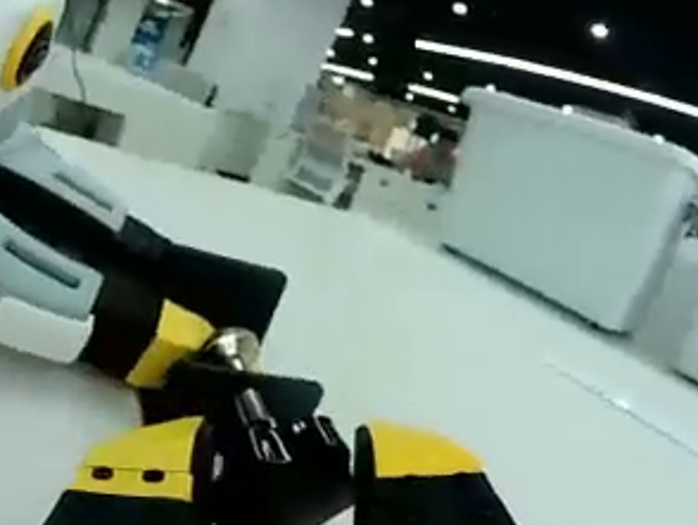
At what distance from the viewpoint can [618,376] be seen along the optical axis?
47.5 cm

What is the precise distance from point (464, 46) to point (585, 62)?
132.9 cm

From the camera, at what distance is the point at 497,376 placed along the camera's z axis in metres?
0.352

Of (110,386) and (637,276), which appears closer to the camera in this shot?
(110,386)

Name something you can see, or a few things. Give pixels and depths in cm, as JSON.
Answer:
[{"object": "clamp", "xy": [264, 457], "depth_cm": 10.2}]

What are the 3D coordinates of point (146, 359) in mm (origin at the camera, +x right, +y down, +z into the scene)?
(-63, 32, 147)

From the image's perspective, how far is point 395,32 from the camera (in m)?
5.039

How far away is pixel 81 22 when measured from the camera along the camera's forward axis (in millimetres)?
4741

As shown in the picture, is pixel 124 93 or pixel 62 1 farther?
pixel 124 93

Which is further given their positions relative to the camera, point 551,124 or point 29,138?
point 551,124

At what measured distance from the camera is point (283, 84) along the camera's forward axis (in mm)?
4283

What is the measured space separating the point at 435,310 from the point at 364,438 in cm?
36.5

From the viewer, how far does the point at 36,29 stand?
0.348ft

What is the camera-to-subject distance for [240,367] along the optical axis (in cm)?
15.4

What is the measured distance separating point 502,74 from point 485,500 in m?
5.467

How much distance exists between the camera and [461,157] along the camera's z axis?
0.840 m

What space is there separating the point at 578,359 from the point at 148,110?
72.55 inches

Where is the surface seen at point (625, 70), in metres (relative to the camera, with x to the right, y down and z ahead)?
(2.954, -1.850, 4.373)
